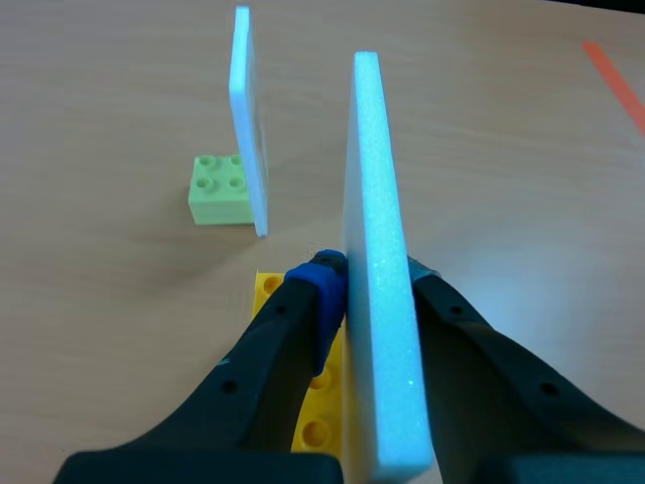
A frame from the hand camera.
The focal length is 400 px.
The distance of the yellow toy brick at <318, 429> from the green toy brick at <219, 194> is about 12.2 cm.
